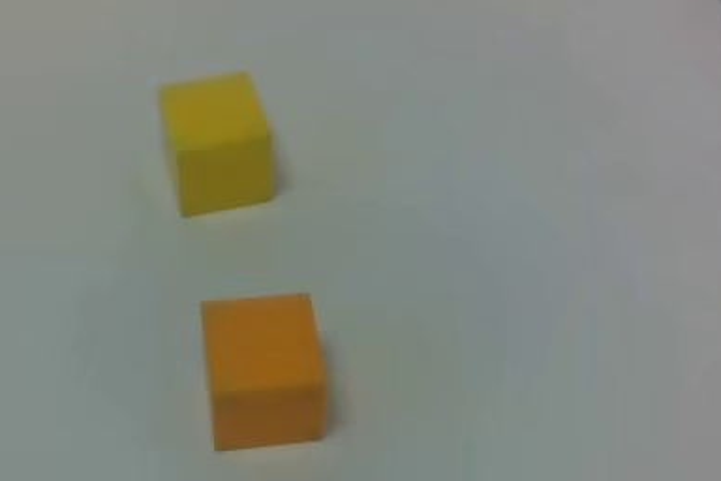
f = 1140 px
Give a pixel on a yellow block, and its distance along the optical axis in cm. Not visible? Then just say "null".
(x=216, y=141), 46.0 cm
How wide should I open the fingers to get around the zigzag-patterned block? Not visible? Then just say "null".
null
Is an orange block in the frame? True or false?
true
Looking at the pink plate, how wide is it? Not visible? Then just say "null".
null
